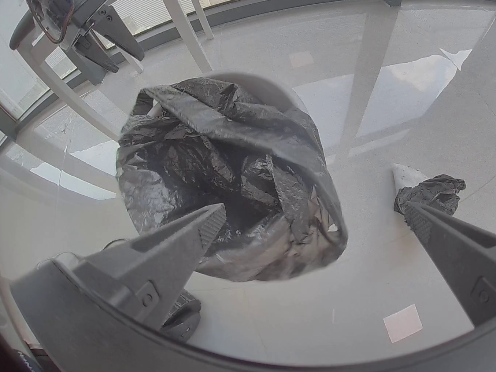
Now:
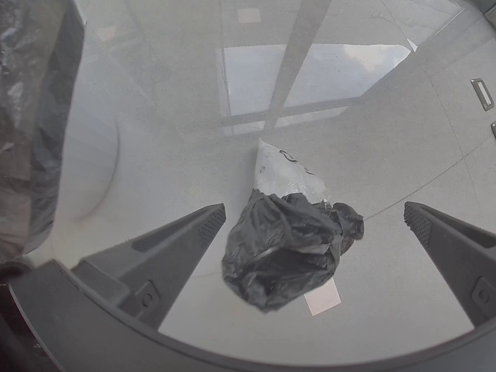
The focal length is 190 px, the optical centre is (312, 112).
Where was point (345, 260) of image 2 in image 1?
hidden
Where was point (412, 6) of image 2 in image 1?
[456, 36]
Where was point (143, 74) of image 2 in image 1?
hidden
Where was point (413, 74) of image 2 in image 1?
[470, 98]
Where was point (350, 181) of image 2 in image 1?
hidden
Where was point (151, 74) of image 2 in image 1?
hidden
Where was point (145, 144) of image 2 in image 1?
hidden
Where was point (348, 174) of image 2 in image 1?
hidden
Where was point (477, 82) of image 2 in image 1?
out of view
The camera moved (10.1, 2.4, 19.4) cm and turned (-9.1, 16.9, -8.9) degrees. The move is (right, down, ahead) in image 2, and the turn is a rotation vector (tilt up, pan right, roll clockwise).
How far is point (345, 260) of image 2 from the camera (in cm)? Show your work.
Same point in image 1: hidden, so can't triangulate
Depth by eye: about 22.6 cm
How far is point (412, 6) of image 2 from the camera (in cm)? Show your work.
Same point in image 1: (456, 36)
Lens distortion: too large to triangulate
Depth by eye: about 59.5 cm
